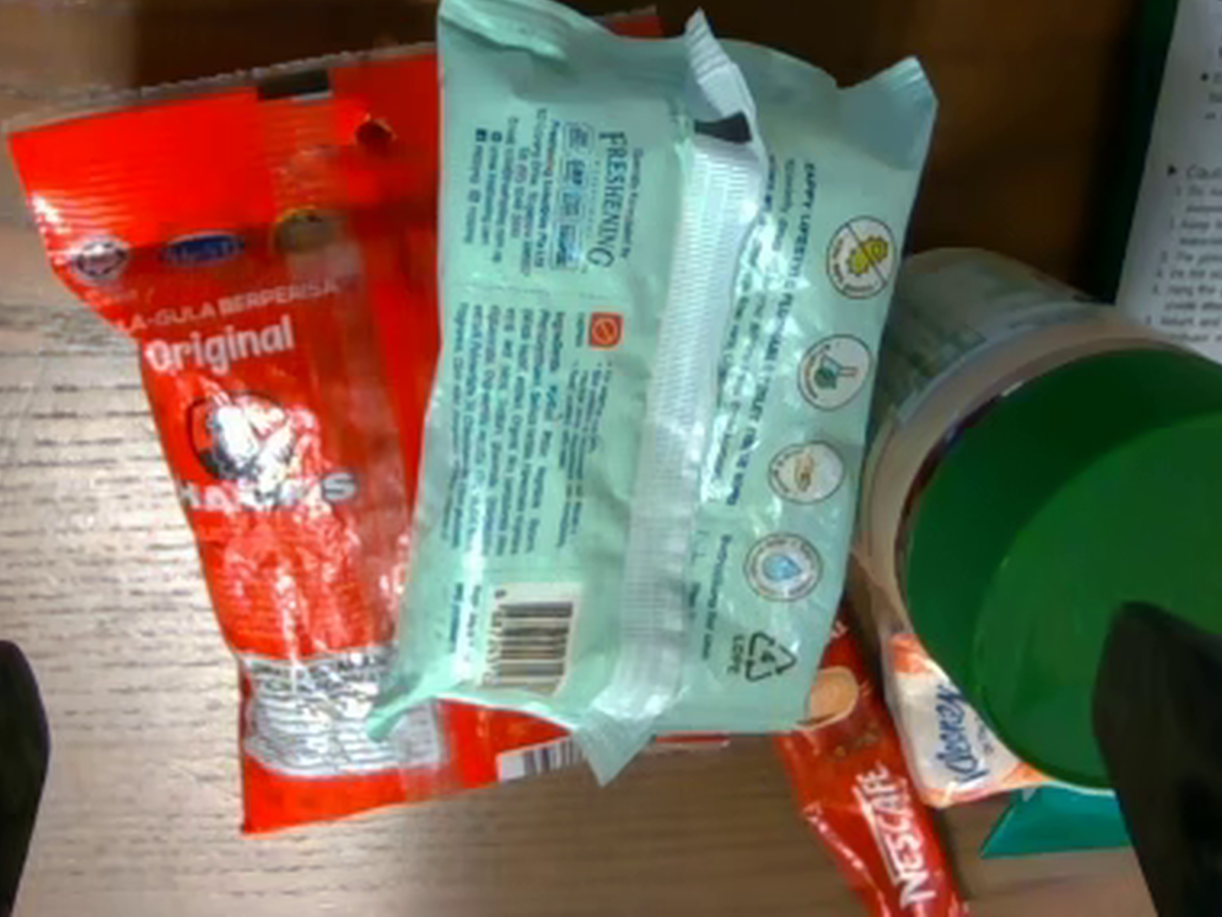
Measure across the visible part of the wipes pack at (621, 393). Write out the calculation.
Actual size ≈ 12.2 cm
Edges: (557, 722), (694, 21)
Apparent size = √((694 - 557)² + (722 - 21)²) = 714 px
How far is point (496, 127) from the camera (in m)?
0.157
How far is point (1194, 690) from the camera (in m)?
0.080
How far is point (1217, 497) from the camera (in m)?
0.146
